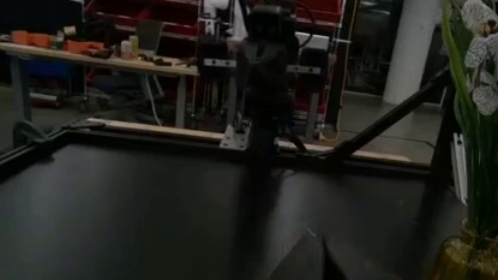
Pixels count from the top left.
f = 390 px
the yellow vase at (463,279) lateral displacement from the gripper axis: right: 0.129 m
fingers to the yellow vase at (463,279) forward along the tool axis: 0.170 m
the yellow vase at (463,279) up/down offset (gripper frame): down: 0.122 m
